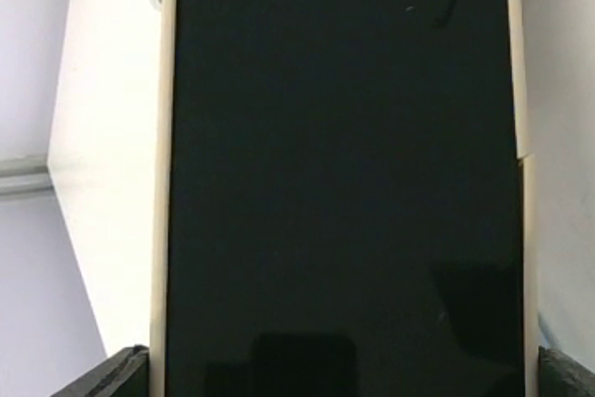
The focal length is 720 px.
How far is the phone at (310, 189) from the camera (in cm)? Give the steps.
Physical span ≈ 6.6 cm
Edges: (158, 189), (531, 189)
Apparent span = 531 - 158 = 373 px
Distance = focal length × physical span / apparent span = 720 × 6.6 / 373 = 12.7 cm
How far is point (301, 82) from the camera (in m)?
0.129
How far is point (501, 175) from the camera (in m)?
0.129
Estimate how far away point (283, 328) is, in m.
0.127
